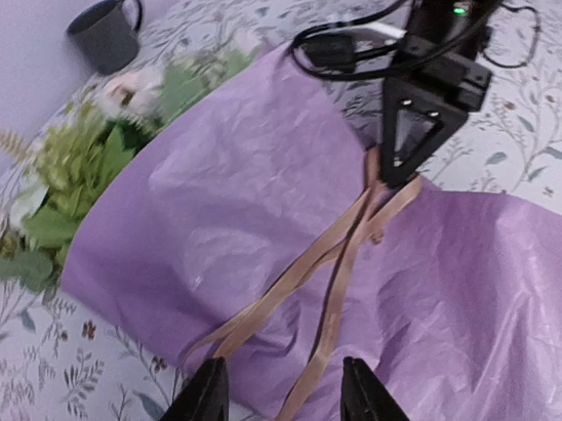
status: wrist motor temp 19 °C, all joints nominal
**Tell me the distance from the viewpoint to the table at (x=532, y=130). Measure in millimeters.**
263

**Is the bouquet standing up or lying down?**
Lying down

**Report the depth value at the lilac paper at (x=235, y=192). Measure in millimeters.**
218

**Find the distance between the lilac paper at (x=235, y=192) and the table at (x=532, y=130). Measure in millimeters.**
276

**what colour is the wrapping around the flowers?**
Light purple

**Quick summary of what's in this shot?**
A dark robot gripper is holding a ribbon-like strip tied around a wrapped bouquet, lying on a patterned surface.

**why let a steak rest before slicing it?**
Resting helps the meat hold on to more of its juices when it's cut.

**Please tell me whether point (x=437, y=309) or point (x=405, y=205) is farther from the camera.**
point (x=405, y=205)

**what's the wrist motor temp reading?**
The wrist motor temperature is 19 °C.

